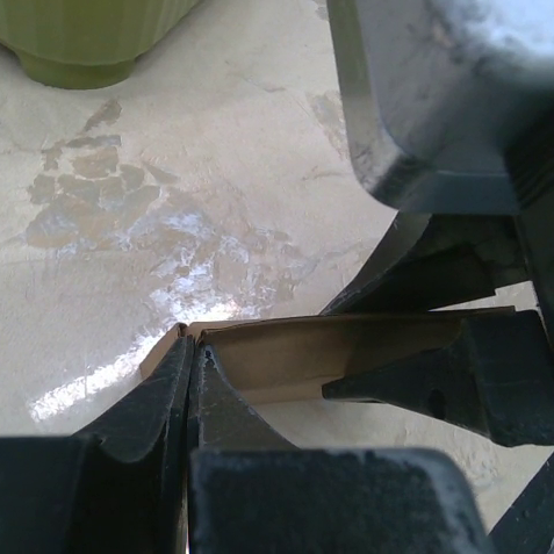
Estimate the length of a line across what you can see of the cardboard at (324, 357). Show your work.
Physical span ≈ 2.6 cm
Endpoints: (322, 315), (326, 382)
Span in the image = √((326 − 322)² + (382 − 315)²) = 67 px
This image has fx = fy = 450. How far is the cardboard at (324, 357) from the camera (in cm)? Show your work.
Distance from the camera = focal length × physical span / span in the image = 450 × 2.6 / 67 = 17.5 cm
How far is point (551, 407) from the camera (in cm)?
7.3
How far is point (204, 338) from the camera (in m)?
0.148
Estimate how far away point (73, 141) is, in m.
0.270
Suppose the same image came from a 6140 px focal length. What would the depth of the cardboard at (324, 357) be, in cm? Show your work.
Distance from the camera = focal length × physical span / span in the image = 6140 × 2.6 / 67 = 238.3 cm
